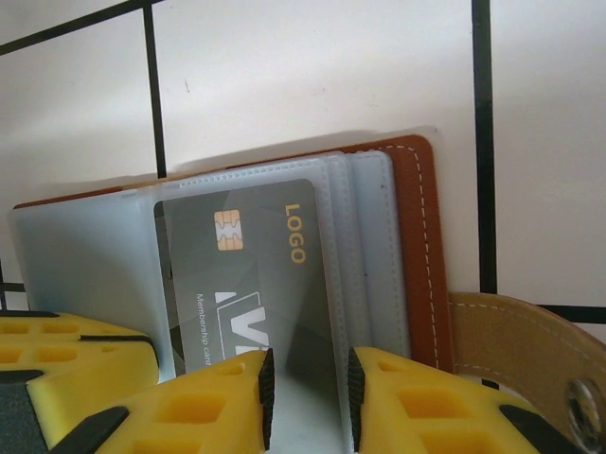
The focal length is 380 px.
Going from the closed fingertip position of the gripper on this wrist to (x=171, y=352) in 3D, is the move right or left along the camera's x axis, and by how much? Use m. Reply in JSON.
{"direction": "left", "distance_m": 0.043}

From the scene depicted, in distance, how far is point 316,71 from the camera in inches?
4.06

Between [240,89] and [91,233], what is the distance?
7.1cm

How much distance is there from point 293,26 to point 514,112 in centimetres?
6.3

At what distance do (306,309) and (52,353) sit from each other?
0.075 meters

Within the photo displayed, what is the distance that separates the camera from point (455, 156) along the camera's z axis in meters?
0.092

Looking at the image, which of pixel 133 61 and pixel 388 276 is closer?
pixel 388 276

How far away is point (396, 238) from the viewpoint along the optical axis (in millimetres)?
91

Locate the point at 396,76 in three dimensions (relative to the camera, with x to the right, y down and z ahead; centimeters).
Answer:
(2.4, -4.0, 9.5)

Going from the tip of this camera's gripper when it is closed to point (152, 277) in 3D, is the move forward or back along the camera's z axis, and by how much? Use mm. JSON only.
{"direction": "forward", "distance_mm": 24}

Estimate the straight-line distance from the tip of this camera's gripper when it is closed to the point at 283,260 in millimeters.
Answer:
28

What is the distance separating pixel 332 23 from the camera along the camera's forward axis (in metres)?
0.100

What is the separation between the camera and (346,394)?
9.5 cm

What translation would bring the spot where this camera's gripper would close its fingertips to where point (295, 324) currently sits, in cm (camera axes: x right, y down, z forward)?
(-0.4, -1.0, 0.5)

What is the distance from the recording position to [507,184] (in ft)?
0.289

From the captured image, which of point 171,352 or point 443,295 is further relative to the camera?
point 171,352

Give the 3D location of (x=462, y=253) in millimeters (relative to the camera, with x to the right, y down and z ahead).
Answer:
(40, 6, 94)

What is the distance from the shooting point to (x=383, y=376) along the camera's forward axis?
0.240 ft

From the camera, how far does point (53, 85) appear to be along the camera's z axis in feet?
0.468

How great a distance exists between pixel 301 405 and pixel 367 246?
0.157 ft

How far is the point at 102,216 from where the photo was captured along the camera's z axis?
12.4 cm

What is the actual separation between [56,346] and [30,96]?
10.4cm

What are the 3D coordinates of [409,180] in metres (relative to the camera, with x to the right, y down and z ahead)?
(0.026, -0.012, 0.092)
